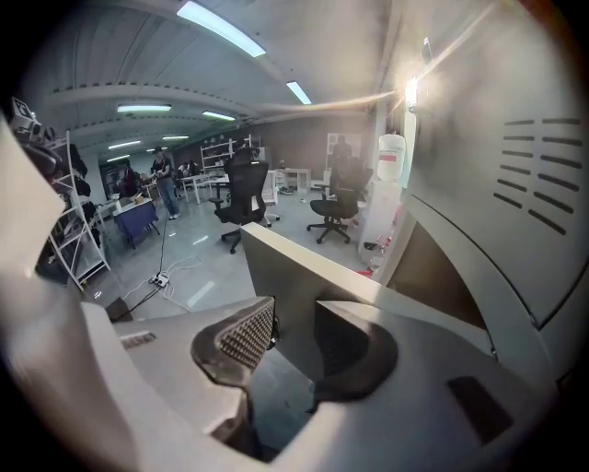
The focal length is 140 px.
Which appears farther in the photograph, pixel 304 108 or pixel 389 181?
pixel 304 108

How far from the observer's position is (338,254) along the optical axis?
160.3cm

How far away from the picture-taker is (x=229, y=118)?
351.4cm

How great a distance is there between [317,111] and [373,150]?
2.21 m

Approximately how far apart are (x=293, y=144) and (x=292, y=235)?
149.56 inches

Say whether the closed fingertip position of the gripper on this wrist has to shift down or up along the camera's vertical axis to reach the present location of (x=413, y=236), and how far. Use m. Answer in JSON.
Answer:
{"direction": "up", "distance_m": 0.044}

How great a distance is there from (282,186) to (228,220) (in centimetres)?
373.1

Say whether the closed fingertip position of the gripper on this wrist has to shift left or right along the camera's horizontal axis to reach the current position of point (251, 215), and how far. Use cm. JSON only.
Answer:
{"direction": "left", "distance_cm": 46.4}

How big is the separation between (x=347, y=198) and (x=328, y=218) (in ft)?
1.59

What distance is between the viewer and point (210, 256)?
156.6cm

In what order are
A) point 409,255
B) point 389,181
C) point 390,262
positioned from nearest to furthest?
point 409,255, point 390,262, point 389,181

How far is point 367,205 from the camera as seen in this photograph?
1449mm

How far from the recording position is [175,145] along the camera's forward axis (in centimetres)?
506.4

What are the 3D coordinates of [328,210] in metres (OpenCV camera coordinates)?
(0.421, -0.259, 1.658)

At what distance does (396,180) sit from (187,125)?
22.620 ft

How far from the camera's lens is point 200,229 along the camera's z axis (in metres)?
2.24

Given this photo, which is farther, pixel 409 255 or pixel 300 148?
pixel 300 148

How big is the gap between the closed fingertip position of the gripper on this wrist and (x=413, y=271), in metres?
0.33

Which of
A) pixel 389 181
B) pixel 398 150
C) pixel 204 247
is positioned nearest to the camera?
pixel 398 150

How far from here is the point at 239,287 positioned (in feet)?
3.93

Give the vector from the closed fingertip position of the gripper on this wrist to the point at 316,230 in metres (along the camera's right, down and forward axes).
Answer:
(0.358, -0.069, 2.033)

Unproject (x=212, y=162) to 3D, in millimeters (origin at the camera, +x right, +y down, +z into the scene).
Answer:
(-3680, -3130, 5409)

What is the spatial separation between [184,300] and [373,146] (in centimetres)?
439.6

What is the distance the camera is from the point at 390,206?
4.040 ft

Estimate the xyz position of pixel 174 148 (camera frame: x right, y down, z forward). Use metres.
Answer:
(-6.116, -4.264, 5.206)

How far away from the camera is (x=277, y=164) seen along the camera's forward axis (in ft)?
15.88

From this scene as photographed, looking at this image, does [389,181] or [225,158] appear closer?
[389,181]
